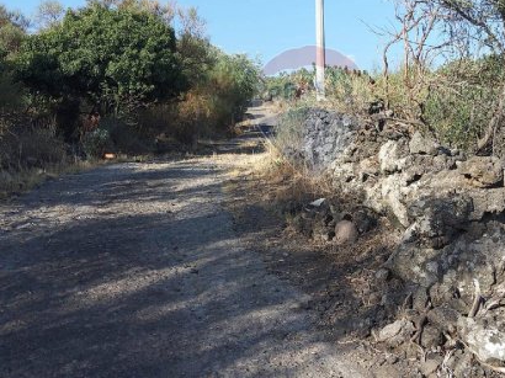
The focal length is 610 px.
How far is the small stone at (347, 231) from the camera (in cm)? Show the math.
Edges: (334, 232), (358, 232)
Actual size ≈ 26.0 cm
Size in pixels = 358 - 334 = 24 px
Distance from the camera = focal length * actual size / size in pixels = 610 * 26.0 / 24 = 660.8 cm
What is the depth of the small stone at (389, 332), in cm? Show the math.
Edges: (375, 337), (407, 328)
Actual size ≈ 24.4 cm
Size in pixels = sqrt((407 - 375)^2 + (337 - 328)^2) = 33 px
Distance from the camera = focal length * actual size / size in pixels = 610 * 24.4 / 33 = 451.0 cm
